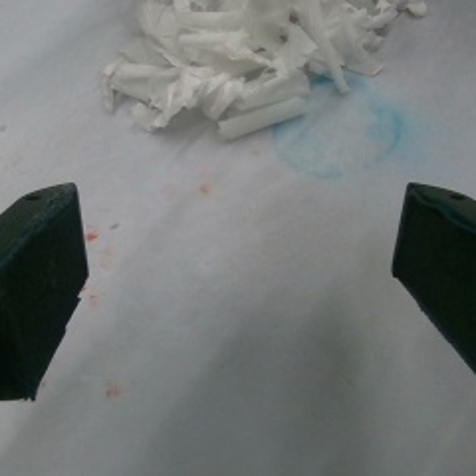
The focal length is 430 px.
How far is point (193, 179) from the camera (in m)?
0.16
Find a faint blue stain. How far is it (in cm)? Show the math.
Location: (350, 133)
Endpoints: (274, 131), (410, 122)
Apparent span = √((410 - 274)² + (131 - 122)²) = 136 px
Real span ≈ 4.8 cm
Distance from the camera = focal length × real span / apparent span = 430 × 4.8 / 136 = 15.2 cm
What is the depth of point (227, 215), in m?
0.15
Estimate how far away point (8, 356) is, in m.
0.07
